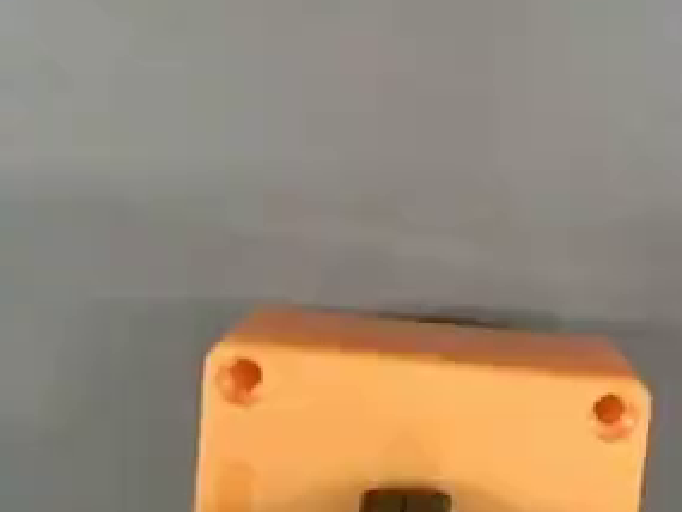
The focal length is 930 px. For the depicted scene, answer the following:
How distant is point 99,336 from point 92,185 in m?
0.04

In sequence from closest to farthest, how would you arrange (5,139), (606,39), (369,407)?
(369,407), (606,39), (5,139)

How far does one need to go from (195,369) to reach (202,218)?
3.9 centimetres

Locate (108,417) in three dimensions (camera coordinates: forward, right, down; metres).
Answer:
(0.248, -0.059, 0.041)

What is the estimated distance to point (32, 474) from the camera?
25.2cm

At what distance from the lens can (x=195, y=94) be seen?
23.5cm

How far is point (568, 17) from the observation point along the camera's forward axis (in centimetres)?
22.2

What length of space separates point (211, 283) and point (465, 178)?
69mm

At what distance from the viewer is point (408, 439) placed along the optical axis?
0.16 m

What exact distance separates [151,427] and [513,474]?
11.6 cm

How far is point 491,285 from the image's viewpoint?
23.1cm

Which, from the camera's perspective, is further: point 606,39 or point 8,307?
point 8,307

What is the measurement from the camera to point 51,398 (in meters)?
0.25

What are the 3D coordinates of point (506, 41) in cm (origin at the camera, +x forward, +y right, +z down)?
(22.4, 4.1, -5.3)

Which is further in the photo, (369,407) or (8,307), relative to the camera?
(8,307)

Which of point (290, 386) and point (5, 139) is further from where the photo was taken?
point (5, 139)

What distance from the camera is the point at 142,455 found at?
0.814ft

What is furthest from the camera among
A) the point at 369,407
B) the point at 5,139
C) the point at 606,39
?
the point at 5,139

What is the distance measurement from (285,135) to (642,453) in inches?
4.68

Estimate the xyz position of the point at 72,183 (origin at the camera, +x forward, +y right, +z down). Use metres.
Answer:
(0.242, -0.066, -0.018)

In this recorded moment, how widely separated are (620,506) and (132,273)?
0.14 metres

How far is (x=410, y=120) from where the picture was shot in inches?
9.03

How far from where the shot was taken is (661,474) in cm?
23.2
